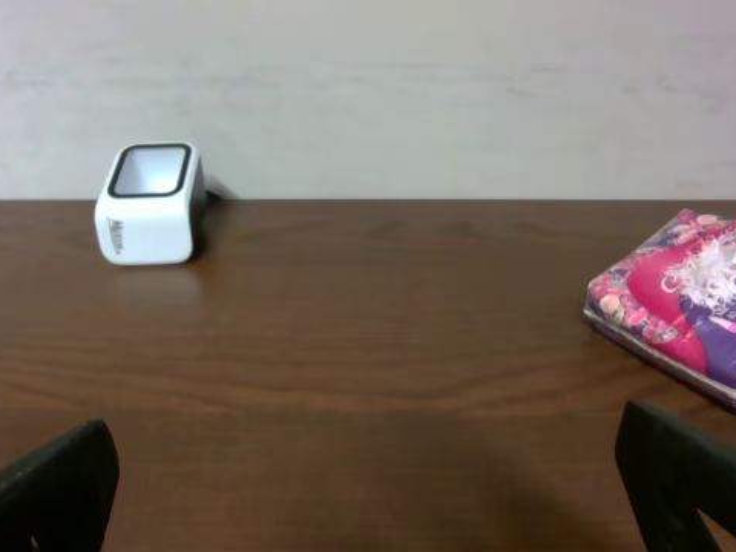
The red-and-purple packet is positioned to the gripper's right.
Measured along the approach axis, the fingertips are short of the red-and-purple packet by 20.5 cm.
